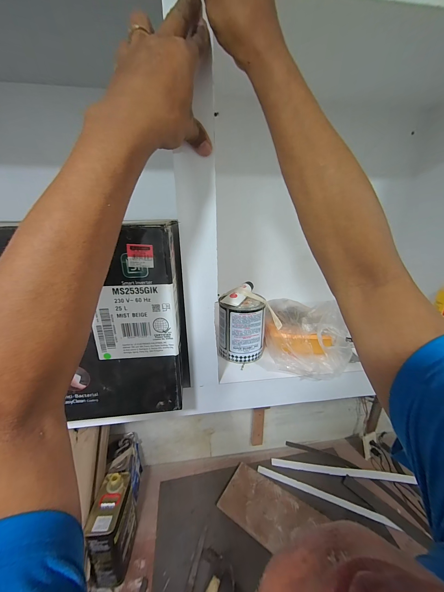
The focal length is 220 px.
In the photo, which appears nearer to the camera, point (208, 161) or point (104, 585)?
point (208, 161)

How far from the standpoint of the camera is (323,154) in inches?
8.29

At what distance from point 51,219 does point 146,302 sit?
0.153 metres

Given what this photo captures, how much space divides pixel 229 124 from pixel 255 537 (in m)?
1.334

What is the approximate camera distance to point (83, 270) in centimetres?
17.2

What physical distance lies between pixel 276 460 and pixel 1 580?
3.878 feet

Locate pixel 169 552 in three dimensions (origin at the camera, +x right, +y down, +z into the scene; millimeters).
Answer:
(-182, 880, 752)

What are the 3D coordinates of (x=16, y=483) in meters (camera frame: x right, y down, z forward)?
(-0.124, 0.113, 0.132)

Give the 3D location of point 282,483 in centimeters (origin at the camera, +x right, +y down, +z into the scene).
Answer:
(25.9, 80.1, 93.4)

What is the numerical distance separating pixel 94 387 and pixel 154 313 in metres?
0.154

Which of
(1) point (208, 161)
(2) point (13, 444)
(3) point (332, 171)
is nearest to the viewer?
(2) point (13, 444)

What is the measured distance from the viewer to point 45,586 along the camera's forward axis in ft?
0.384

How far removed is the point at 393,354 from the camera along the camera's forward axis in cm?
19.3

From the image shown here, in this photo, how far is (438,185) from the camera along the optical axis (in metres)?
0.664

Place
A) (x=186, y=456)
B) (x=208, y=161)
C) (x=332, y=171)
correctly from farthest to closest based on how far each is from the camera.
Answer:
(x=186, y=456)
(x=208, y=161)
(x=332, y=171)

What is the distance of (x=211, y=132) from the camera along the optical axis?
283mm

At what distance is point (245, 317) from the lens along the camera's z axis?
446 mm

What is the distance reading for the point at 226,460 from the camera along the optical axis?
3.435 ft

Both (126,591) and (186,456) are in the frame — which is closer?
(126,591)

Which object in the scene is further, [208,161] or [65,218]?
[208,161]

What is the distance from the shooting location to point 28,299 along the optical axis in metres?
0.149

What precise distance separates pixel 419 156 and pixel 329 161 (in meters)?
0.759

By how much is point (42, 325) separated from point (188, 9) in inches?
13.13
